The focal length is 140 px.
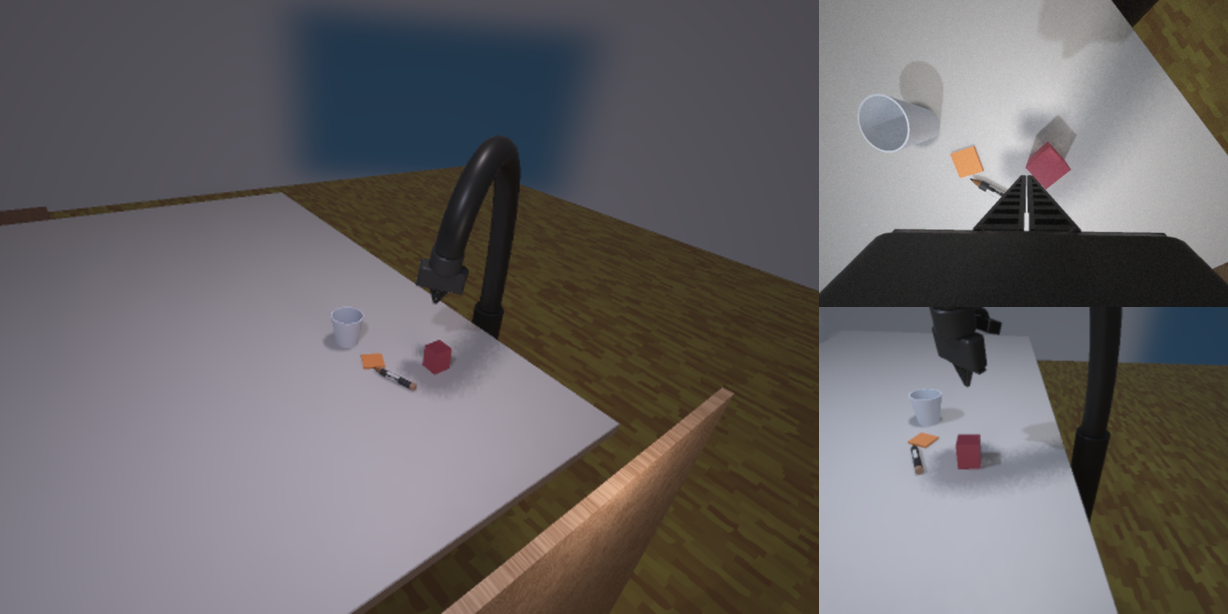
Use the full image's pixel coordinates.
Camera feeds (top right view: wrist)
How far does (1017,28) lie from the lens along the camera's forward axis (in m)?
0.233

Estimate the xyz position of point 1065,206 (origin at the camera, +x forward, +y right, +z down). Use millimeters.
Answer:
(287, 84, 106)

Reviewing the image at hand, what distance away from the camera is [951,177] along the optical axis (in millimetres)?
305

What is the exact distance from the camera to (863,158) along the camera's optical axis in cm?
32.1

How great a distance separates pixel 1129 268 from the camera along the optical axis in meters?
0.036

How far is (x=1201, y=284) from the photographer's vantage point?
33mm

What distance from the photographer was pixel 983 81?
25.6cm

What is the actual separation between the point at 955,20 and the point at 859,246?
584 millimetres

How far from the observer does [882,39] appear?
26.2cm

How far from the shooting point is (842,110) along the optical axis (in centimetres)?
30.3

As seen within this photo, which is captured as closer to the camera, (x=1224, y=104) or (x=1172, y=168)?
(x=1172, y=168)

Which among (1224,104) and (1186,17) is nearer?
(1186,17)

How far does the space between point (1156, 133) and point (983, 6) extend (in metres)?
0.353

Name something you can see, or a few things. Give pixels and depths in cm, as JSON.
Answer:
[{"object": "tile", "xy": [967, 162], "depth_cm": 28.6}, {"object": "marker", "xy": [988, 188], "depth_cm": 28.2}, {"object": "block", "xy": [1047, 165], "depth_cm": 21.1}, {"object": "cup", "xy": [892, 123], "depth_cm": 25.2}]

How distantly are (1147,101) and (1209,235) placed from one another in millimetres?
276

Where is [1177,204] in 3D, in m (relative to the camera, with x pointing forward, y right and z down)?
(0.260, 0.279, 0.092)

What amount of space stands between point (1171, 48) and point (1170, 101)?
1.234 metres

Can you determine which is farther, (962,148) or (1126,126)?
(962,148)
